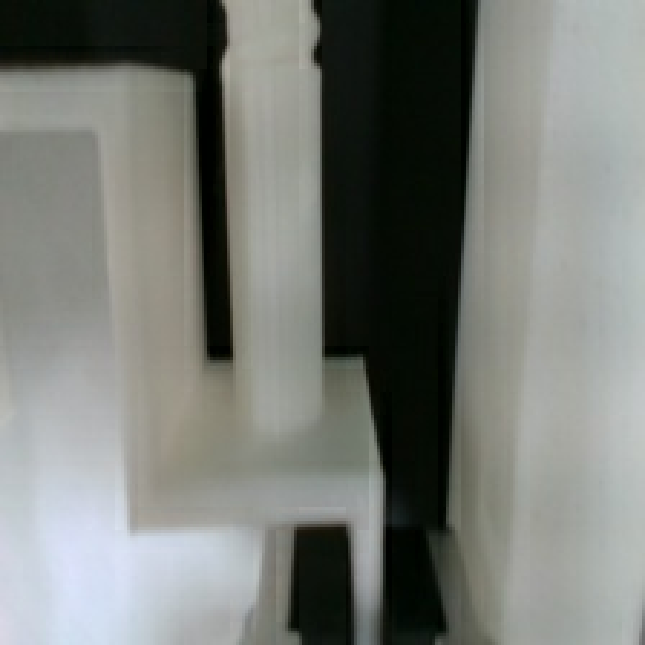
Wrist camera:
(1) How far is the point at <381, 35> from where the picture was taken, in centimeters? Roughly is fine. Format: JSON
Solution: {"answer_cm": 8}
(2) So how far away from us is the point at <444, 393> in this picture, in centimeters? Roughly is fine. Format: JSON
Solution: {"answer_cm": 8}
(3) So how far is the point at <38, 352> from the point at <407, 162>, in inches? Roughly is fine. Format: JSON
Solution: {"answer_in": 3}
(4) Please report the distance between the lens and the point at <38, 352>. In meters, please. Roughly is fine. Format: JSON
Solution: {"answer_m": 0.08}
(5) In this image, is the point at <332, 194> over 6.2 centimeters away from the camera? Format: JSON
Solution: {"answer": true}
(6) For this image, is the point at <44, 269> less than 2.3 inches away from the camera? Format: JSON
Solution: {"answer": false}
